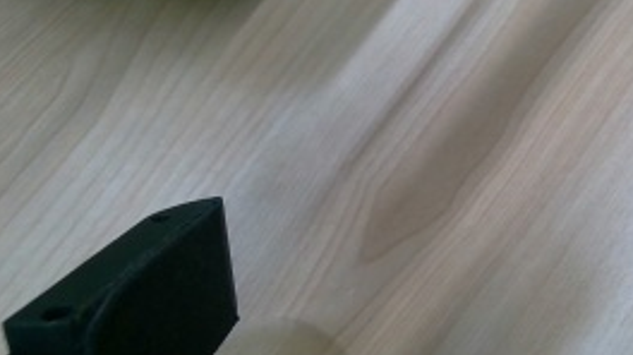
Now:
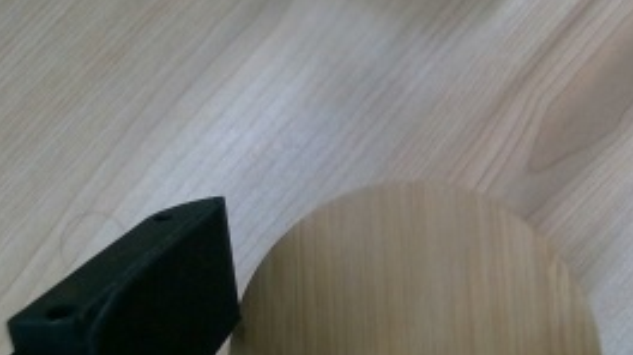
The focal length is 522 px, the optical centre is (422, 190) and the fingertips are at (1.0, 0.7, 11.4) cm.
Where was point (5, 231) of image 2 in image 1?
out of view
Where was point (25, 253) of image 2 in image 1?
out of view
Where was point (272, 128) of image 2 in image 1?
[92, 233]
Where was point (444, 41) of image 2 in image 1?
[270, 128]
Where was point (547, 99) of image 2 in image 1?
[377, 183]
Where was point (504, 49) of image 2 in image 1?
[331, 133]
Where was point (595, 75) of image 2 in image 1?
[425, 155]
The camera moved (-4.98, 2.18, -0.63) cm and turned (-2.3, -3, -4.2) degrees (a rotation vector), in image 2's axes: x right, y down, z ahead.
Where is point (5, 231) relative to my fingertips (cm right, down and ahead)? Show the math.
Same point in image 1: out of view, so can't triangulate
Depth: about 19.7 cm
Right of the camera: about -15.9 cm
Down from the camera: about 1.6 cm
From the fingertips = (right, down, depth) - fingertips = (-15.9, 1.6, 19.7) - (1.0, 0.7, 11.4) = (-16.9, 0.9, 8.3) cm
Between the fingers? no
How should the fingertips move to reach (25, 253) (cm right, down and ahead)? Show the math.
Same point in image 1: out of view, so can't triangulate
Depth: about 19.5 cm
Right of the camera: about -15.0 cm
Down from the camera: about 2.4 cm
From the fingertips = (right, down, depth) - fingertips = (-15.0, 2.4, 19.5) - (1.0, 0.7, 11.4) = (-16.0, 1.7, 8.1) cm
Between the fingers? no
